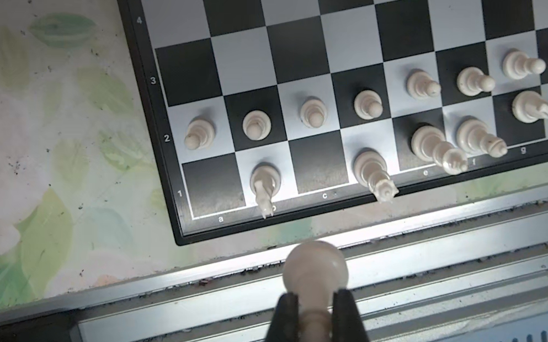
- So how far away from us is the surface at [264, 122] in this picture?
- Depth: 8.4 in.
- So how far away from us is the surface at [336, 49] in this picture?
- Depth: 8.1 in.
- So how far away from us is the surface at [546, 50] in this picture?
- Depth: 7.9 in.
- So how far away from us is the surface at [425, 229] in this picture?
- Depth: 10.3 in.
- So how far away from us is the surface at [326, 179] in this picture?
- Depth: 8.9 in.
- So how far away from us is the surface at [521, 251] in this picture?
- Depth: 10.3 in.
